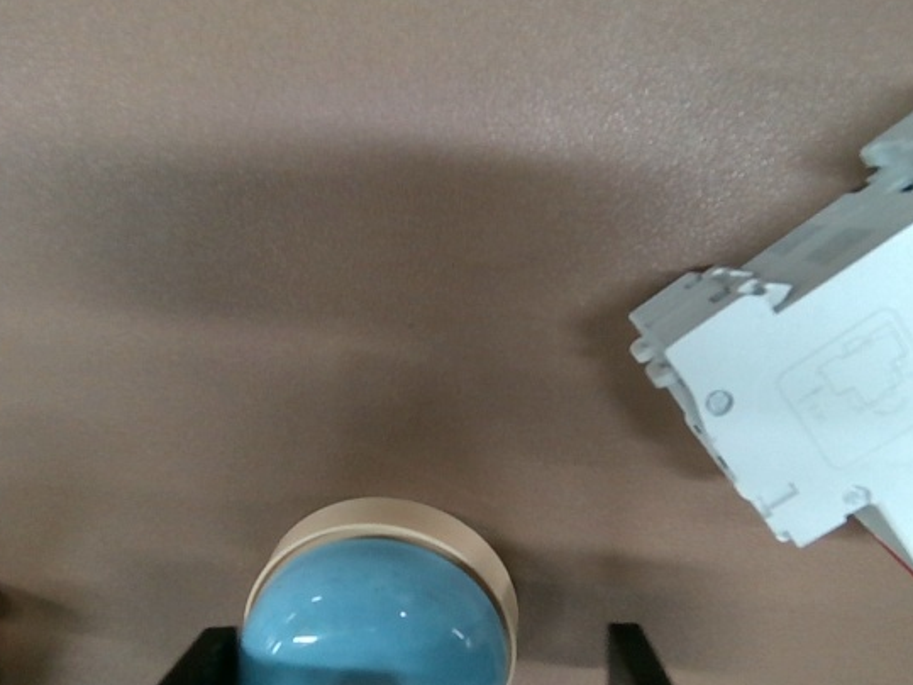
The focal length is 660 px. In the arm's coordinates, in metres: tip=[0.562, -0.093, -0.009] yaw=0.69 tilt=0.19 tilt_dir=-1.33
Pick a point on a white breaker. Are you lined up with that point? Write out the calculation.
White breaker: pixel (832, 365)
Going straight down, the gripper lands at: (423, 640)
Offset right in the image ≈ 0.071 m
Offset up in the image ≈ 0.080 m
Image right, in the arm's axes = (cos(yaw), sin(yaw)) = (cos(0.69), sin(0.69)) = (0.771, 0.637)
Image up, in the arm's axes = (-sin(yaw), cos(yaw)) = (-0.637, 0.771)
Move = offset right × image right + offset up × image up = 0.071 × (0.771, 0.637) + 0.080 × (-0.637, 0.771) = (0.004, 0.107) m
Goal = tip + move = (0.562, -0.093) + (0.004, 0.107) = (0.566, 0.014) m
Distance to move = √(0.004² + 0.107²) = 0.107 m
Lined up (within 0.02 m)? 0.107 ≥ 0.02, so no
